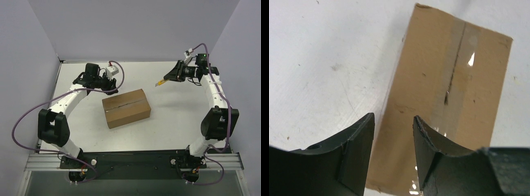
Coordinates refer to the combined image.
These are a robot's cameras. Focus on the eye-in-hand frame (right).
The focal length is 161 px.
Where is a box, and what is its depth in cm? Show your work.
Pixel: (460, 94)
Endpoints: (388, 94), (493, 126)
Size in the image = √((493 - 388)² + (126 - 94)²) = 110 px
Real size ≈ 15.9 cm
Distance = focal length · real size / size in the image = 161 · 15.9 / 110 = 23.3 cm
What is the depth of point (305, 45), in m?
0.302
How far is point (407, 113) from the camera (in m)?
0.212
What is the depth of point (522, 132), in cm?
35.1
